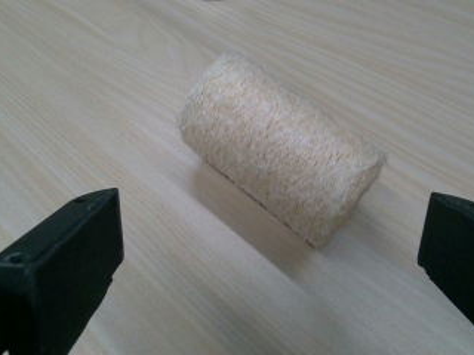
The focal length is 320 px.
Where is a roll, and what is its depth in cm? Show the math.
Location: (279, 173)
Edges: (198, 85), (354, 205)
Span in pixels = √((354 - 198)² + (205 - 85)²) = 197 px
Physical span ≈ 7.7 cm
Distance from the camera = focal length × physical span / span in pixels = 320 × 7.7 / 197 = 12.5 cm
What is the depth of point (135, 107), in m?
0.189
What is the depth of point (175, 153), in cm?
17.2
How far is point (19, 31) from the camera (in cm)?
22.5
